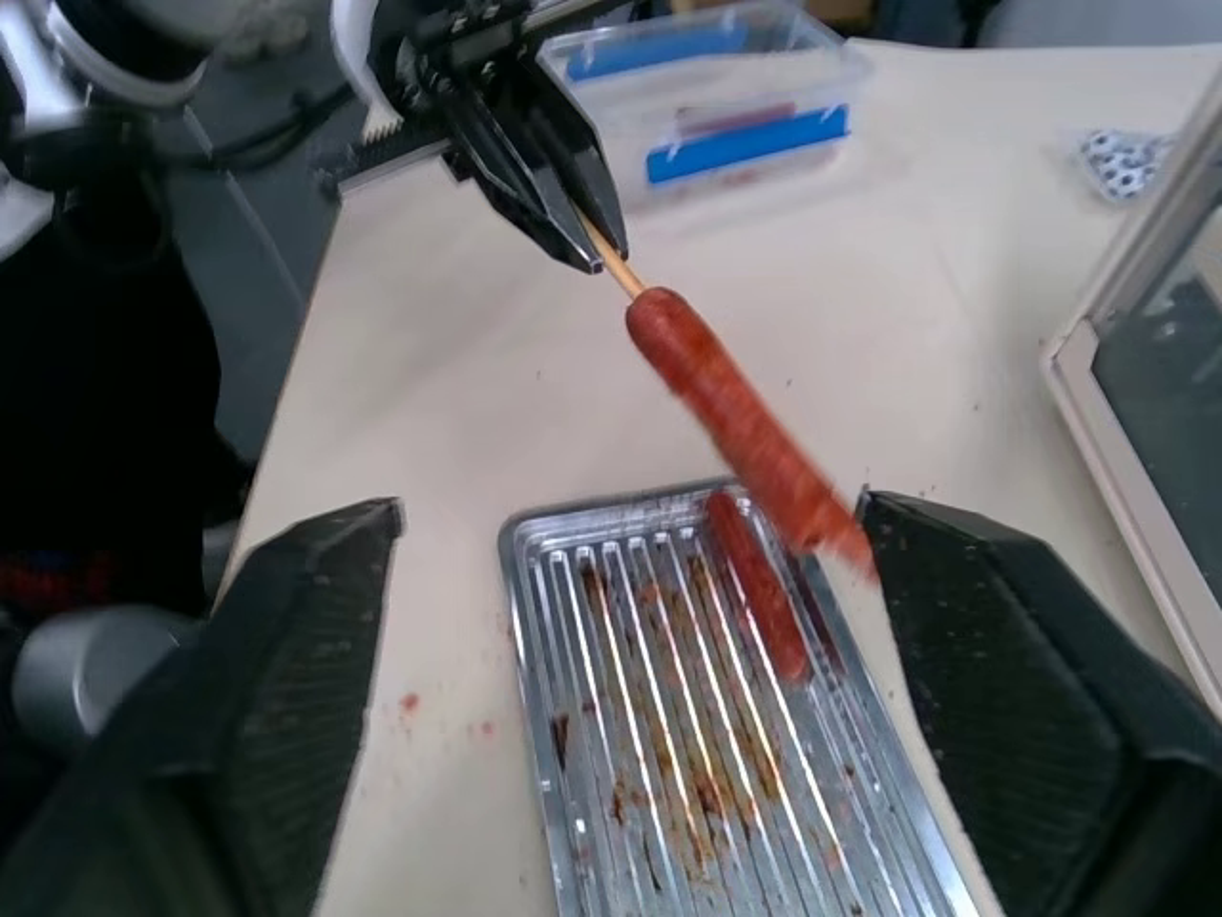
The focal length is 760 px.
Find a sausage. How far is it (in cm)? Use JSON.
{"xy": [669, 333], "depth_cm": 18.2}
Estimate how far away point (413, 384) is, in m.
0.403
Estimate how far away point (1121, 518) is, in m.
0.318
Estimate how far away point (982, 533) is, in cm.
7.6
